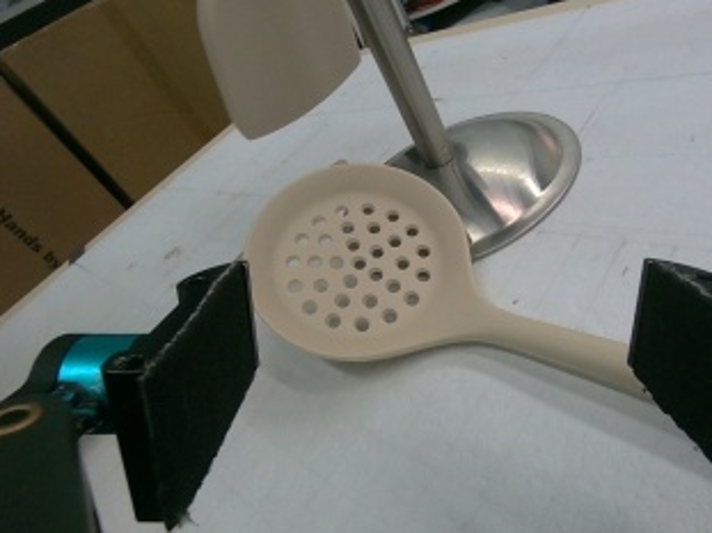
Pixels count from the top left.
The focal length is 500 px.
Question: Say how far the surface at (616, 417) is from the surface at (646, 236).
(1) 5.2 cm
(2) 8.2 cm
(3) 3.3 cm
Answer: 2

Question: Please estimate how far the surface at (227, 403) lies from the surface at (600, 149).
(1) 49.0 cm
(2) 23.0 cm
Answer: 2

Question: Find the distance between the surface at (236, 225) and the surface at (385, 140).
(1) 13.5 cm
(2) 20.8 cm
Answer: 1

Question: What's the z-distance of the surface at (470, 42) from the camera?
(1) 70.0 cm
(2) 44.9 cm
(3) 109.0 cm
Answer: 2

Question: Is the surface at (616, 417) in front of the surface at (236, 225), as seen from the camera?
(1) No
(2) Yes
Answer: 2

